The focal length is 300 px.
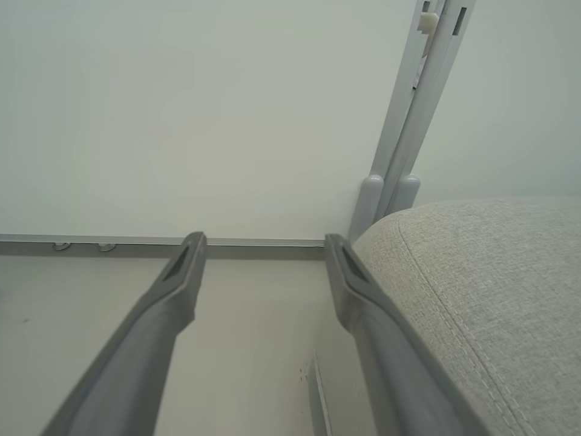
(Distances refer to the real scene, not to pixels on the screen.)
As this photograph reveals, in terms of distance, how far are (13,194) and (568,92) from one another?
2.980 ft

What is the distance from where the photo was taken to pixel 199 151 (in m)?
0.458

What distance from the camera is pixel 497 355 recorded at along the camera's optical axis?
167 millimetres

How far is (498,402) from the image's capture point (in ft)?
0.501

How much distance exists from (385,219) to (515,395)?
17.3 cm

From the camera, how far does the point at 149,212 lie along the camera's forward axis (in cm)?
51.3

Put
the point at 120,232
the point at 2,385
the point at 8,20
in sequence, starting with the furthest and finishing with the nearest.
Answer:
the point at 120,232 → the point at 2,385 → the point at 8,20

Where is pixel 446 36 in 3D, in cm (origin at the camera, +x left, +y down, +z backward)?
(-20.8, -24.3, -41.1)

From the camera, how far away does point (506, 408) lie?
149mm

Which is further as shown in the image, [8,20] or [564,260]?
[8,20]

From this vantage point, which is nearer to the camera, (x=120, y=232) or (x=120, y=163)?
(x=120, y=163)

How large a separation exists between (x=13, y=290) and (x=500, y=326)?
2.325 feet

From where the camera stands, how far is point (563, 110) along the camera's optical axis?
0.486 meters

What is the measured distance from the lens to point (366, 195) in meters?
0.526

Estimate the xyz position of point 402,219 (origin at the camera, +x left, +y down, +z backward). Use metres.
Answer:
(-0.100, 0.001, -0.282)

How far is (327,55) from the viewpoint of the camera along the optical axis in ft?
1.330

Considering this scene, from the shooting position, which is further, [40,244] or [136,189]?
[40,244]

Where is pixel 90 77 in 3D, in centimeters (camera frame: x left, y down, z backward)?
(27.6, -19.5, -37.3)

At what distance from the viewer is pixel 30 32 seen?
1.082ft

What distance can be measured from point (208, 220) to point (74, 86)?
0.292 m

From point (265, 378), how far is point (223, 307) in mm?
142

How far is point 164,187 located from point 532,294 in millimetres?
477

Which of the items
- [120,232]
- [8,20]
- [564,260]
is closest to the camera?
[564,260]
